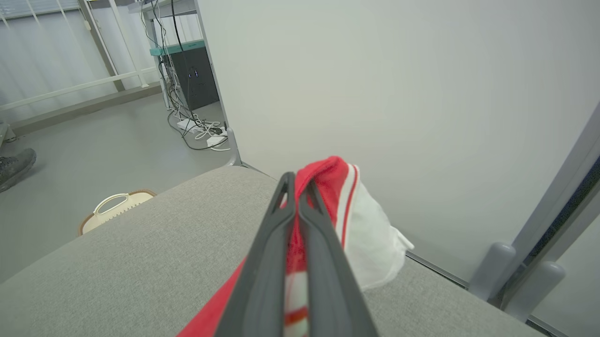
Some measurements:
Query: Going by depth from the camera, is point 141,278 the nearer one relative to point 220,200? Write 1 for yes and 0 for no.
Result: 1
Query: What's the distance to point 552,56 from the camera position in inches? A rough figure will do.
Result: About 9 in.
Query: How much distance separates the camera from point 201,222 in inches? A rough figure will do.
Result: About 15 in.
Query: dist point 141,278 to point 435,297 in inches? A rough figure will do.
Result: About 15 in.
